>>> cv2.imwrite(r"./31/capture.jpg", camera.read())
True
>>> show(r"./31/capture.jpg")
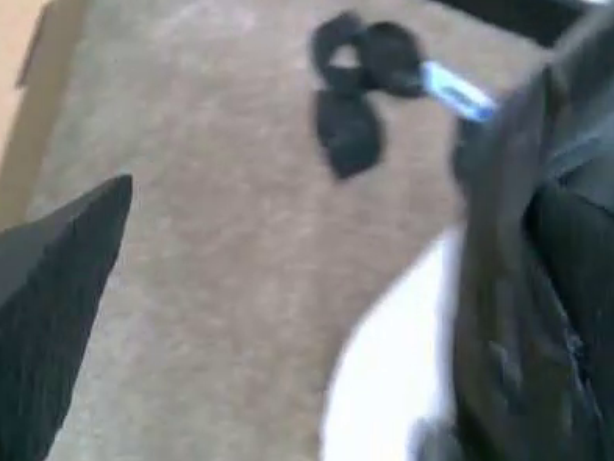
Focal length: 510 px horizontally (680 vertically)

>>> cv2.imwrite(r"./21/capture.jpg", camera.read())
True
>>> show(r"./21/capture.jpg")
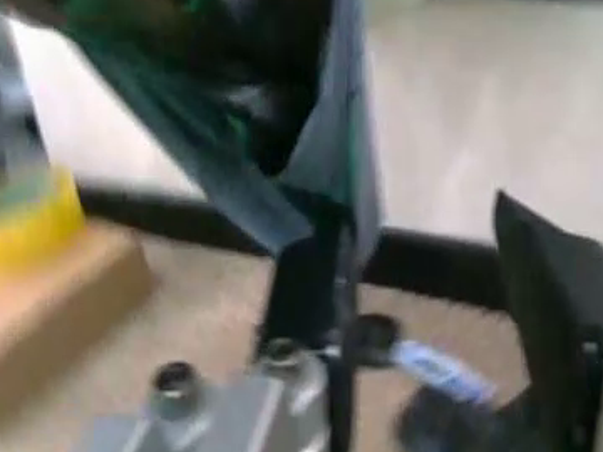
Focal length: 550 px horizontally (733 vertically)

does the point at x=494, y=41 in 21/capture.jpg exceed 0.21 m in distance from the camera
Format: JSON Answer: {"result": true}
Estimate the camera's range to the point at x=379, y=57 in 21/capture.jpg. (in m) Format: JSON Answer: {"result_m": 0.463}
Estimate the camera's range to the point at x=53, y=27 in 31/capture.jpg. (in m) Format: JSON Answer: {"result_m": 0.315}
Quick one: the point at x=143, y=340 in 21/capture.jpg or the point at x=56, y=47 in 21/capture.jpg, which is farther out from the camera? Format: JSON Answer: {"result": "point at x=56, y=47 in 21/capture.jpg"}
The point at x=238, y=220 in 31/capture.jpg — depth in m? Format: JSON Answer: {"result_m": 0.367}
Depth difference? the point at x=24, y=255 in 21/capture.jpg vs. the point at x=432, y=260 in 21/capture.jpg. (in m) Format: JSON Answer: {"result_m": 0.111}
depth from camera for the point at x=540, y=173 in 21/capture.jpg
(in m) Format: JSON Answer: {"result_m": 0.411}
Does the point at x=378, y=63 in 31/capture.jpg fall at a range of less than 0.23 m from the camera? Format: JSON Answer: {"result": false}
